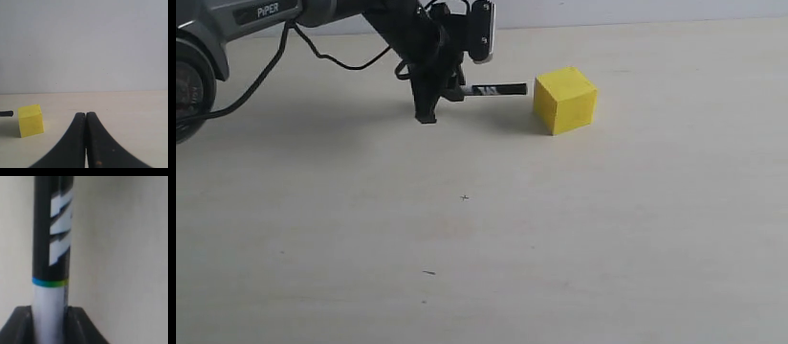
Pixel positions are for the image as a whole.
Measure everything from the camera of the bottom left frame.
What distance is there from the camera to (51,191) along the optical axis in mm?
89

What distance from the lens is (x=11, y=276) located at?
165 millimetres

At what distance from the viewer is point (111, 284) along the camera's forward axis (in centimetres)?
14.8

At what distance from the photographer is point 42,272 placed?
0.317 feet

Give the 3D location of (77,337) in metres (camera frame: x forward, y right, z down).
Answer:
(0.092, -0.002, 0.025)

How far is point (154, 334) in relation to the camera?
0.145 metres

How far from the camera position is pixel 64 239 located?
0.310 ft

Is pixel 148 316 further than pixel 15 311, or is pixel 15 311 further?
pixel 148 316

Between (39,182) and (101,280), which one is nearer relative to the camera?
(39,182)

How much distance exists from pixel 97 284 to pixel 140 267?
0.024 m

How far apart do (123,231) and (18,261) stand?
0.062m

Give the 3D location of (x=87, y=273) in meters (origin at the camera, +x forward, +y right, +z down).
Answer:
(0.151, 0.002, 0.007)

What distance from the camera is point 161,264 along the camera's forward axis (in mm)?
141

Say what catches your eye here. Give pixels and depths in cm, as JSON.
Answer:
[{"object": "marker", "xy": [51, 242], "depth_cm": 9.3}]

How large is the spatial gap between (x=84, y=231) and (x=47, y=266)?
0.191ft

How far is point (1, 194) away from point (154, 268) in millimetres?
93

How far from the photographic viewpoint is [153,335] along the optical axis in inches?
5.71

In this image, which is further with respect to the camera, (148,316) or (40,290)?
(148,316)
